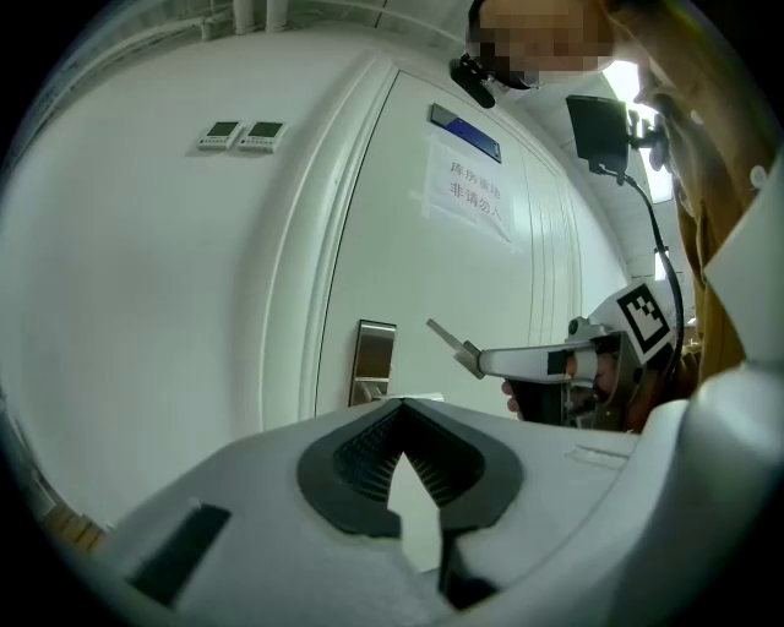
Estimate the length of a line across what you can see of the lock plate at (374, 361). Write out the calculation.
Physical size ~ 7.0 cm
Opposite edges: (354, 362), (390, 367)
Apparent size = sqrt((390 - 354)**2 + (367 - 362)**2) = 36 px
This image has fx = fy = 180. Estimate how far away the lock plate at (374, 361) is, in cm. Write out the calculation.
Depth = focal length * physical size / apparent size = 180 * 7.0 / 36 = 35.0 cm
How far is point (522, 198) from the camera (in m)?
0.523
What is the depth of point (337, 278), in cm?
31.8
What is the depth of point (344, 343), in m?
0.323
